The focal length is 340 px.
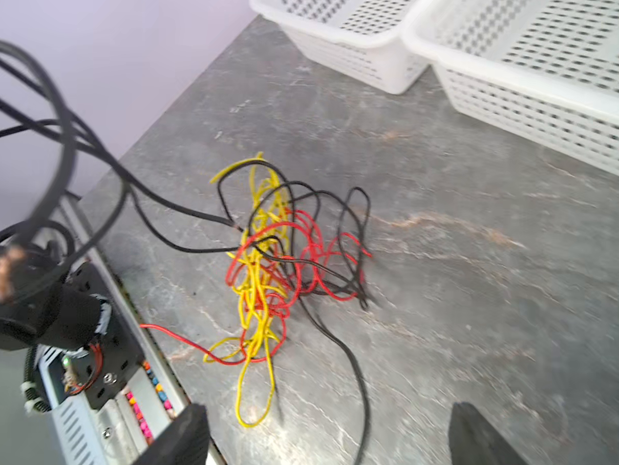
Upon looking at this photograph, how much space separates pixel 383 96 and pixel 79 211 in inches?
20.67

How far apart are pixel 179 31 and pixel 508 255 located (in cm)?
64.7

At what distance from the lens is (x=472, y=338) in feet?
0.90

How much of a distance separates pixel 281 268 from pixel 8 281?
250mm

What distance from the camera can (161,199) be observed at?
0.50 meters

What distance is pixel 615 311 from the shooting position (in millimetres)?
242

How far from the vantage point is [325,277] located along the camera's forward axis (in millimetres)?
352

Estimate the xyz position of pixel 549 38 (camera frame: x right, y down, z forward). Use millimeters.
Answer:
(260, -196, 354)

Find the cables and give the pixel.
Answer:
[273,259]

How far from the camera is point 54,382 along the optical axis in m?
0.44

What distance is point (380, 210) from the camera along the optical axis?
1.183 feet

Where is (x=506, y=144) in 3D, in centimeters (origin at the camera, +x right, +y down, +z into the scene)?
(19.9, -8.3, 33.5)

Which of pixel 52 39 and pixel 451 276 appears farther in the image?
pixel 52 39

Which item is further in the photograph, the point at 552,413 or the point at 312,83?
the point at 312,83

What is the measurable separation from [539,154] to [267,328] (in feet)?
1.00

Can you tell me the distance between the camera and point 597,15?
34.2 cm

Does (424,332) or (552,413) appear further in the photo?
(424,332)

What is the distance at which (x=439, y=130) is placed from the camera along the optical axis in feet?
1.23
